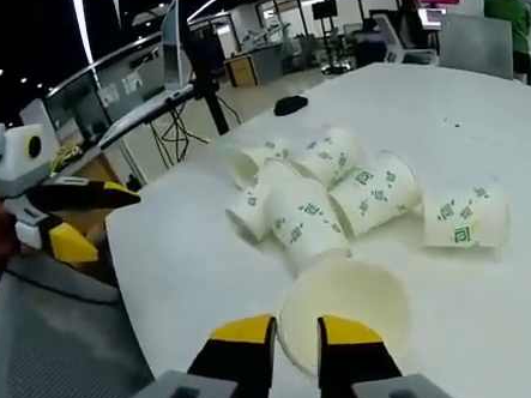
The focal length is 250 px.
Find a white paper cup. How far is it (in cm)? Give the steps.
Location: (307, 228)
Edges: (276, 237), (335, 212)
Apparent size = √((335 - 276)² + (237 - 212)²) = 64 px
Actual size ≈ 5.9 cm
Distance = focal length · actual size / apparent size = 250 · 5.9 / 64 = 23.0 cm
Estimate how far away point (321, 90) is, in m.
0.760
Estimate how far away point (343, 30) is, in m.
3.979
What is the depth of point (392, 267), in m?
0.226
